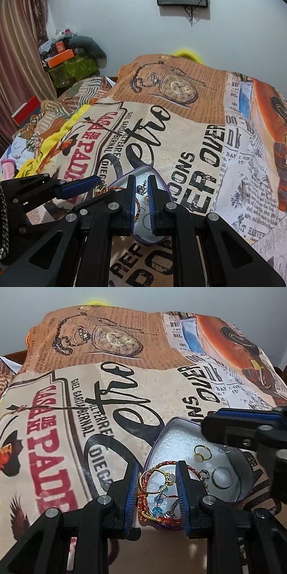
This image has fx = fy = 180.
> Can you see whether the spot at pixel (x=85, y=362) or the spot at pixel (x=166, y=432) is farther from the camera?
The spot at pixel (x=85, y=362) is farther.
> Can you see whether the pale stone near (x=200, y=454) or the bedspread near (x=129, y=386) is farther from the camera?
The bedspread is farther.
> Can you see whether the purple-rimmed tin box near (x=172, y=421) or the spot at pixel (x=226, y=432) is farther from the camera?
The purple-rimmed tin box near (x=172, y=421) is farther.
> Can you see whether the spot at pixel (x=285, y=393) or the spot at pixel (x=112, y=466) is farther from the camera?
The spot at pixel (x=285, y=393) is farther.
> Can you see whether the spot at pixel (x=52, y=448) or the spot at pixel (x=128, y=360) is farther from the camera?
The spot at pixel (x=128, y=360) is farther.
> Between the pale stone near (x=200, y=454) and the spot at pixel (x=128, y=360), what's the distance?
260 mm
